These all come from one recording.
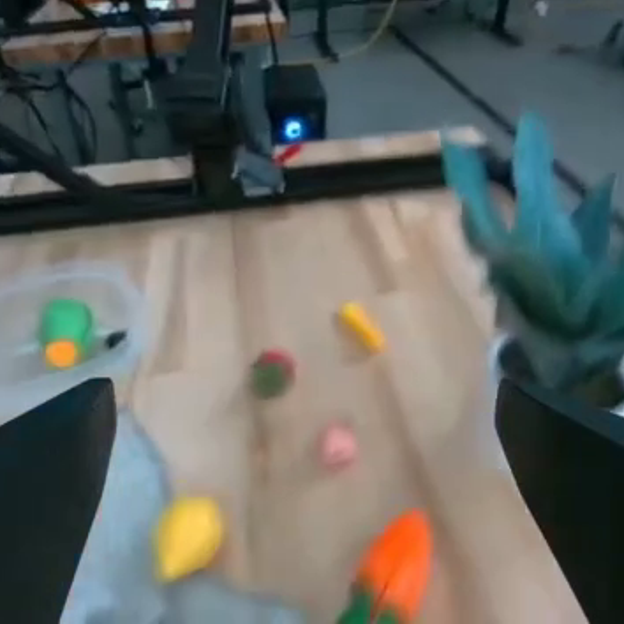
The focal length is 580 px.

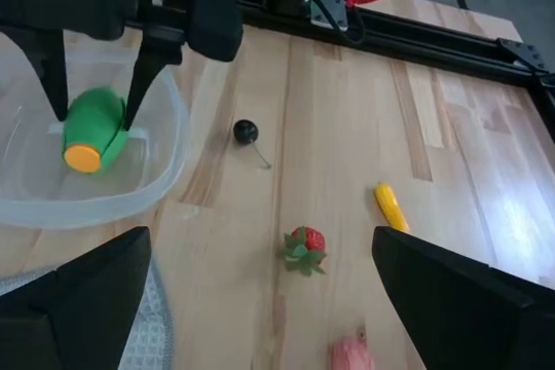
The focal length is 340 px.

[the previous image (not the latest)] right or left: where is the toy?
Left
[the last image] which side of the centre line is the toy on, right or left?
Left
